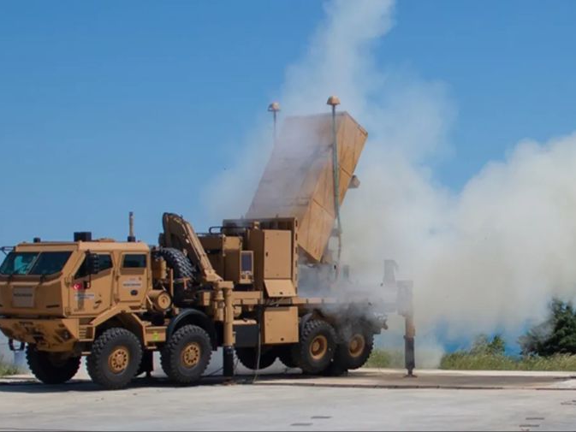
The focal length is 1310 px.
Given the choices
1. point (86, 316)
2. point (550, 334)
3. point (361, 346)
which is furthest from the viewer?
point (550, 334)

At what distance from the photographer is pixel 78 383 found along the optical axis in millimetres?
29502

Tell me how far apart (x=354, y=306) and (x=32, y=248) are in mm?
8287

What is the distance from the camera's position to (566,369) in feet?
108

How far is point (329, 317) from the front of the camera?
31.8m

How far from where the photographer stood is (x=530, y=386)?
26.0 m

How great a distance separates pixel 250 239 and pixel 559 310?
25401 mm

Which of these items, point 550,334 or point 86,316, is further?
point 550,334

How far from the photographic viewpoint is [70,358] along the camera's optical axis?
29.1 meters

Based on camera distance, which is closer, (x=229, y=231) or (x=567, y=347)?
(x=229, y=231)

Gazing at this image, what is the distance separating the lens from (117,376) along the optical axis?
1073 inches

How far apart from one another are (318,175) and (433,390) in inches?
288

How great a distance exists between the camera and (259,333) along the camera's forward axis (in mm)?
30076

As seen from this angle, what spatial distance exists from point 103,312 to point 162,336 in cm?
150

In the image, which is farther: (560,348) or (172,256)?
(560,348)

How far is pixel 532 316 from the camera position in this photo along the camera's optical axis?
36.3 m

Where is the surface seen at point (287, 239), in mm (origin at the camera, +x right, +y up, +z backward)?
(-20, -561, -30672)

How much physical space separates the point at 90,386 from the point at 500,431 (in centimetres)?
1255

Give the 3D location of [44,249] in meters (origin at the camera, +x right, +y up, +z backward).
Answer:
(-5.18, -0.71, -27.77)

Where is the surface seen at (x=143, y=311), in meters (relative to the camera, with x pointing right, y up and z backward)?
(-3.12, -2.07, -28.24)

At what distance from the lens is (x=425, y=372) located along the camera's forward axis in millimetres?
32010

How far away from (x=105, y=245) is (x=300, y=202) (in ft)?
17.8

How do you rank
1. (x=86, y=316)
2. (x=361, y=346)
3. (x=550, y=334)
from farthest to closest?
(x=550, y=334), (x=361, y=346), (x=86, y=316)
